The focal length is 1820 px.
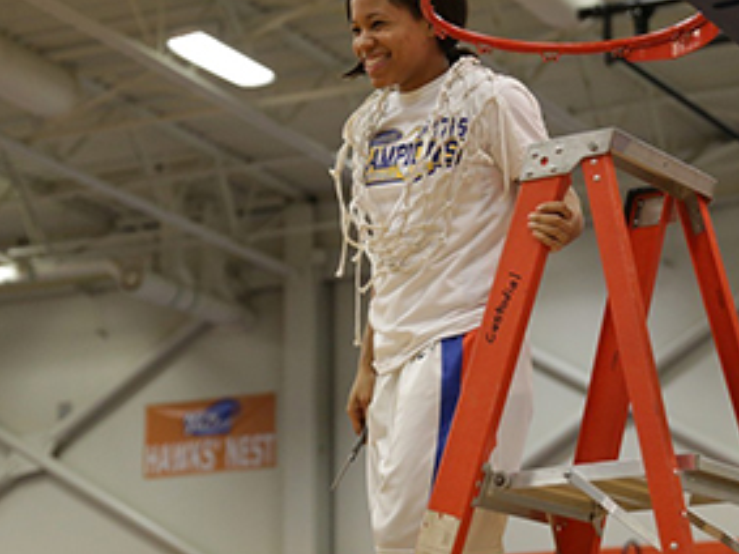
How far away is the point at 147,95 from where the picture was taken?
18.7 m

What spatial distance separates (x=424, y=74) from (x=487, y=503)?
924 millimetres

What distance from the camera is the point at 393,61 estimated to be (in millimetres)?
3598

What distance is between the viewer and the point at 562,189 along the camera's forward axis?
129 inches

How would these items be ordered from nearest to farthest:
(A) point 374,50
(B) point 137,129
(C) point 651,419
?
1. (C) point 651,419
2. (A) point 374,50
3. (B) point 137,129

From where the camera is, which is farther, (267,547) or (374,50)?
(267,547)

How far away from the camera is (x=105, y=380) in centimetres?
2318

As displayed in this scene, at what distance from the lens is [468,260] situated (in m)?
3.47

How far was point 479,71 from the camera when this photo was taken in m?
3.55

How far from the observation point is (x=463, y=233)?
11.4ft

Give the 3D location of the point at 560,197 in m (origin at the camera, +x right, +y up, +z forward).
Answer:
(0.34, 0.14, 3.28)

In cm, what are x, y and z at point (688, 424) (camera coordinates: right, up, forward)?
(345, -160, 1959)

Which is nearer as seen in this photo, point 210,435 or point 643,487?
point 643,487

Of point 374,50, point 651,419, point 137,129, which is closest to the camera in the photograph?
point 651,419

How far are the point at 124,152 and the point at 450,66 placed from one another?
17.3 m

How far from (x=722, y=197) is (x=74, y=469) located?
8753mm

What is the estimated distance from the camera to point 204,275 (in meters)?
22.1

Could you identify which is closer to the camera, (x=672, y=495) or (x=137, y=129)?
(x=672, y=495)

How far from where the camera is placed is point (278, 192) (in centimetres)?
2215

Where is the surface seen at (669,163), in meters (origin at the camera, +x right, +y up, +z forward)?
(0.56, 0.21, 3.39)

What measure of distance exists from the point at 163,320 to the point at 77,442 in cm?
192

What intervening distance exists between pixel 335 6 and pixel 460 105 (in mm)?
12641

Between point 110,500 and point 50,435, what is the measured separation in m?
1.25
